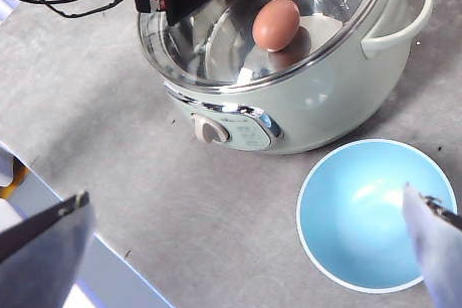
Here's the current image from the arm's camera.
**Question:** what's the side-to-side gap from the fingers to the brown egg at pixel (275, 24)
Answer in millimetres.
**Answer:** From here, 23 mm to the right.

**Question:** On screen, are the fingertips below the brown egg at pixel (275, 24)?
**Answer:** Yes.

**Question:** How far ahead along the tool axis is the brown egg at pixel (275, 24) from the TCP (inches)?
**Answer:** That'd be 13 in.

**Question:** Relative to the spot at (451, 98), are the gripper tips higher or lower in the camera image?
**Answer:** The gripper tips are lower in the camera image.

